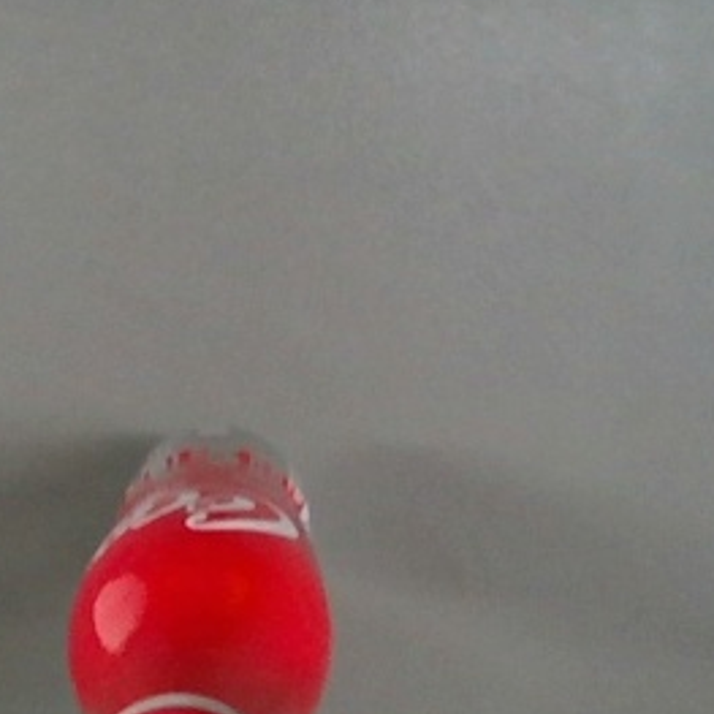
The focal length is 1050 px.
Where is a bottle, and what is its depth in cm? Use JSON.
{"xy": [202, 617], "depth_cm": 17.1}
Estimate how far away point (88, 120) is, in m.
0.357
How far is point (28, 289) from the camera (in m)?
0.371
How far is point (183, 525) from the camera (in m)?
0.190
